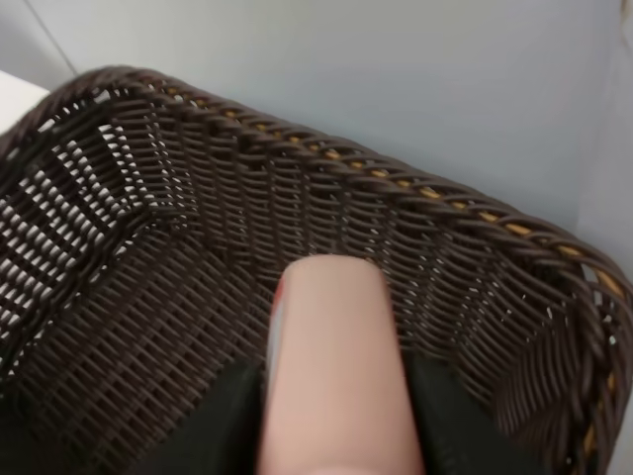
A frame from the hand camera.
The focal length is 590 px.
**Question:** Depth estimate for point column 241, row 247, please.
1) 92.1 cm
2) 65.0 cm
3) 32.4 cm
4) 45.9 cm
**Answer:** 3)

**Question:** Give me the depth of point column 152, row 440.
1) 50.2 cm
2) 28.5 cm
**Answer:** 2)

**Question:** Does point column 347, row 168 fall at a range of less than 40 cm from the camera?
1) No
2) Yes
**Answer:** 2)

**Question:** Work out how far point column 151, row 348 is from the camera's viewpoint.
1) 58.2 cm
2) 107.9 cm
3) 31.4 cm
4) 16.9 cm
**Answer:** 3)

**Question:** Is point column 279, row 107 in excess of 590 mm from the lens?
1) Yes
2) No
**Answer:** 2)

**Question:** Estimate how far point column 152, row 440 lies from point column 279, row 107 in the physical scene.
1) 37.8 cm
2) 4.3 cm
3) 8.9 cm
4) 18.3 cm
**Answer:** 4)

